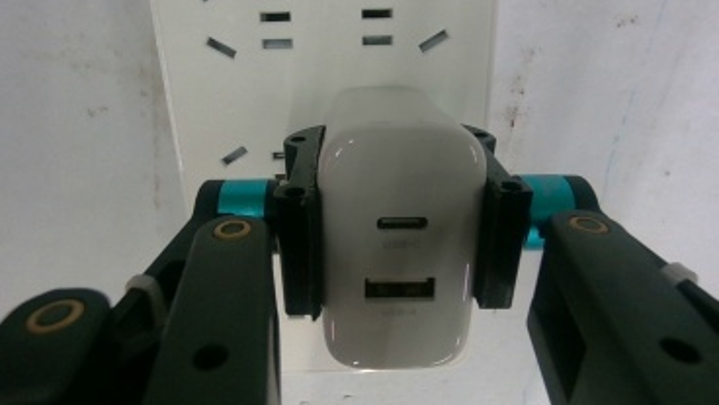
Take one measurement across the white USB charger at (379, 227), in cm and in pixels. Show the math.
Actual size: about 3.1 cm
Opposite edges: (325, 227), (477, 227)
Apparent size = 477 - 325 = 152 px
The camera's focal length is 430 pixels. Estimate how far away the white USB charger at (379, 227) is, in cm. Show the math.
Depth = focal length * actual size / apparent size = 430 * 3.1 / 152 = 8.8 cm
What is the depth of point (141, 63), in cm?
13.6
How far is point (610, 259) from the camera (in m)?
0.07
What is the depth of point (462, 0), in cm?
10.4
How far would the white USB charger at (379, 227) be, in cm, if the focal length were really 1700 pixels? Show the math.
Depth = focal length * actual size / apparent size = 1700 * 3.1 / 152 = 34.7 cm
